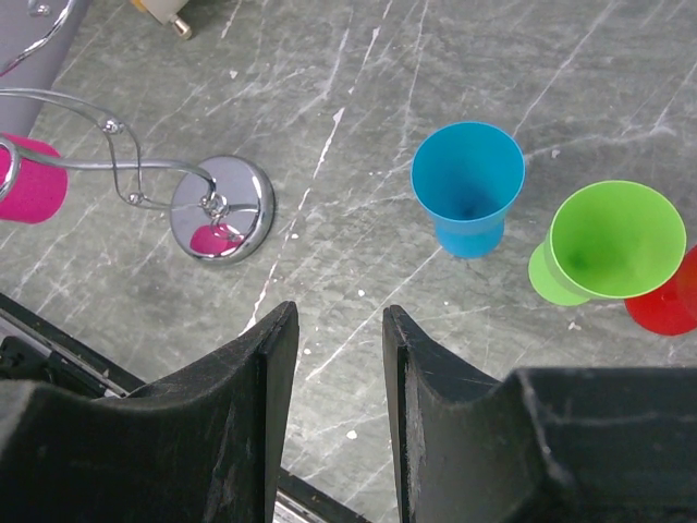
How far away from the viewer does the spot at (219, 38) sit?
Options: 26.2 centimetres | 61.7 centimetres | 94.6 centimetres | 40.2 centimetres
61.7 centimetres
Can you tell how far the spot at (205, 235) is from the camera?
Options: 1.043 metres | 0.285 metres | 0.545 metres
0.545 metres
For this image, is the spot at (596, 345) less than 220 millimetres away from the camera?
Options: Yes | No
No
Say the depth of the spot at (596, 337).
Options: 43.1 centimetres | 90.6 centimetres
43.1 centimetres
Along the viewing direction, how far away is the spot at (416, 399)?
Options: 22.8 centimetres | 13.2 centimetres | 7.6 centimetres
7.6 centimetres
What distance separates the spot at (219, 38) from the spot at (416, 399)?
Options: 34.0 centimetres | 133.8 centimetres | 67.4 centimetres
67.4 centimetres
